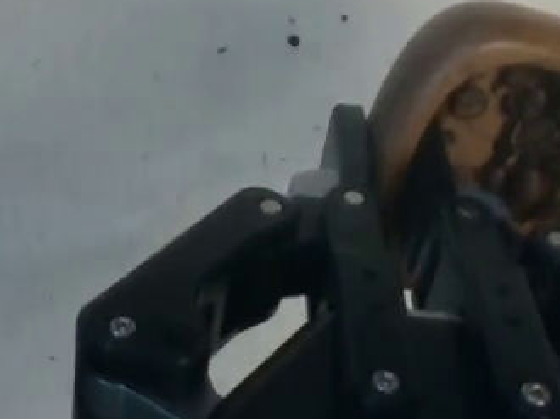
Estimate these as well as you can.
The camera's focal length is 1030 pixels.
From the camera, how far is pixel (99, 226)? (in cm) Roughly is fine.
about 44 cm
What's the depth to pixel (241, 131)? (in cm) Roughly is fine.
about 42 cm
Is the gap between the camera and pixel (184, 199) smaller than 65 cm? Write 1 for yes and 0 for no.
1
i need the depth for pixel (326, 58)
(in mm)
about 408 mm
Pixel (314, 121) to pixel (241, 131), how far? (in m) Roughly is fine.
about 0.03 m
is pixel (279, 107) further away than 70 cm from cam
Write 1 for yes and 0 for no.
0
